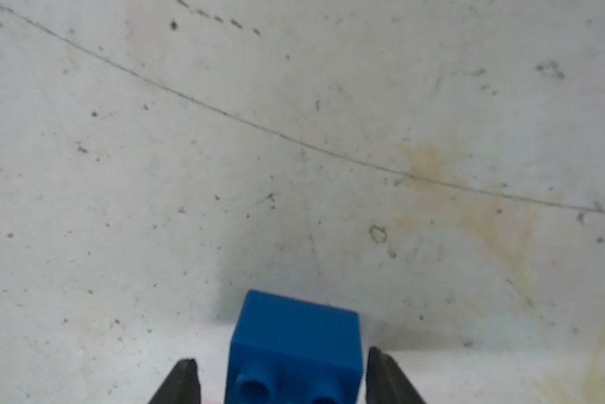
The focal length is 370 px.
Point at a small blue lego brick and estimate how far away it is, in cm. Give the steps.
Location: (294, 375)
Opposite edges: (227, 373), (356, 401)
Span in the image = sqrt((356 - 227)^2 + (401 - 373)^2) = 132 px
Physical span ≈ 3.0 cm
Distance = focal length * physical span / span in the image = 370 * 3.0 / 132 = 8.4 cm
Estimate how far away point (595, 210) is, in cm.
8.7
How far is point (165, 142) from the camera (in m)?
0.097
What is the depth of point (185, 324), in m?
0.112
